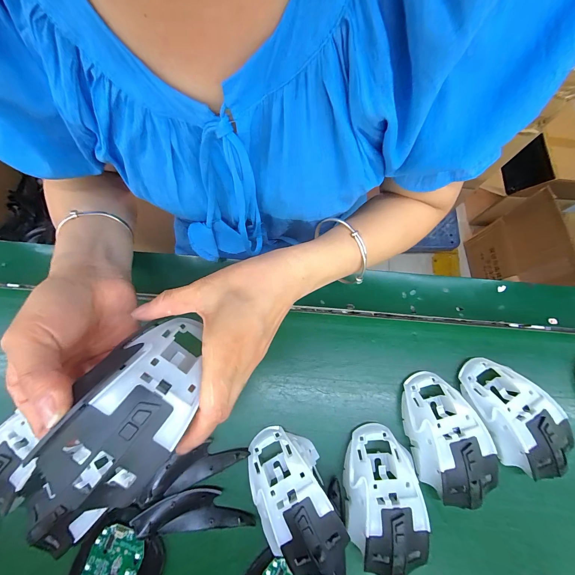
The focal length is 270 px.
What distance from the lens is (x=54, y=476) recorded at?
14.1 cm

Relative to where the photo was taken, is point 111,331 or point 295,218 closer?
point 111,331

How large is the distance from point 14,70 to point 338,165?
21.0cm

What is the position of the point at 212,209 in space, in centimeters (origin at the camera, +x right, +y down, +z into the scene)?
(-6.7, -7.0, 23.8)

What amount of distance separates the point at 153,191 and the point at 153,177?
18 millimetres

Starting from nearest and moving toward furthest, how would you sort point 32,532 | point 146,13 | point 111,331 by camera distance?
point 146,13 < point 111,331 < point 32,532

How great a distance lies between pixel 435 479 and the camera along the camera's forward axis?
244mm

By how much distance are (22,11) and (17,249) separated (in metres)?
0.258

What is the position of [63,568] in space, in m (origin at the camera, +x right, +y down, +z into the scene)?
(-0.198, 0.249, 0.236)

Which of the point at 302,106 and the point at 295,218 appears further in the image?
the point at 295,218

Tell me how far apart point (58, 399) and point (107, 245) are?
0.441ft

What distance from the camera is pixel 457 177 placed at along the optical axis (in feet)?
0.756

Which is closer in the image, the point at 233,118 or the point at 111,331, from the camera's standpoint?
the point at 233,118

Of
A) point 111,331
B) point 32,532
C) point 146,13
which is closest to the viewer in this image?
point 146,13

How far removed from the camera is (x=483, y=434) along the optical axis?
23.9cm

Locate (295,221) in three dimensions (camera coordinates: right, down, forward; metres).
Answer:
(0.007, -0.064, 0.256)

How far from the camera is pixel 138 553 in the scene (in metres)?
0.231

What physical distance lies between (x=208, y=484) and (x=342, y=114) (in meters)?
0.322

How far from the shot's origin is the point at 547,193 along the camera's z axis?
2.509 feet

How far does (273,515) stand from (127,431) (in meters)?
0.153

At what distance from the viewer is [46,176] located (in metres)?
0.228

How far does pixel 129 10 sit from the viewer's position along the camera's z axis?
0.135 metres

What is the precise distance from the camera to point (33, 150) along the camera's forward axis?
0.209 meters
